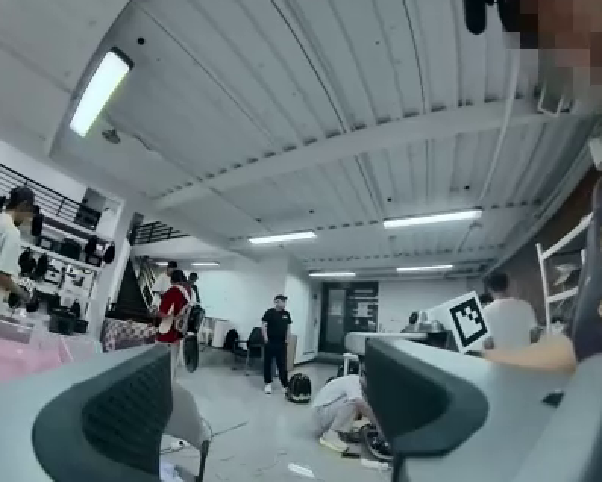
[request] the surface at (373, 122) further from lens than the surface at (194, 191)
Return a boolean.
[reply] False
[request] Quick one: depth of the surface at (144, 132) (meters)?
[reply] I'd estimate 2.00 m.
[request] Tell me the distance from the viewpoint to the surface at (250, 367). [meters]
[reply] About 4.66 m.
